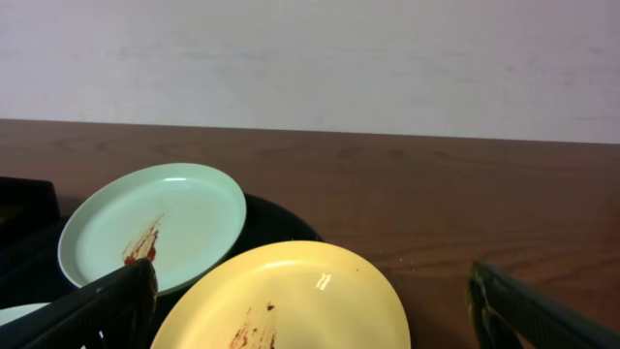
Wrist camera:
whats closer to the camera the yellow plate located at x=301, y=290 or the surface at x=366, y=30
The yellow plate located at x=301, y=290
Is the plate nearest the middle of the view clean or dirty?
It is dirty, with reddish-brown smears on it.
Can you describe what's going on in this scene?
Plates with reddish-brown smears sit on or beside something black on a dark wooden surface, with a pale wall behind. One plate is yellow and another is pale mint, and part of one more light plate shows at the left edge. Dark gripper fingers reach in from both sides.
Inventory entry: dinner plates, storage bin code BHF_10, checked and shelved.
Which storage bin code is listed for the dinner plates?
BHF_10
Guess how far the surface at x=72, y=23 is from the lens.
53.5 cm
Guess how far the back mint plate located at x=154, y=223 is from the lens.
33.7 cm
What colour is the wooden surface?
The wooden surface is dark brown.
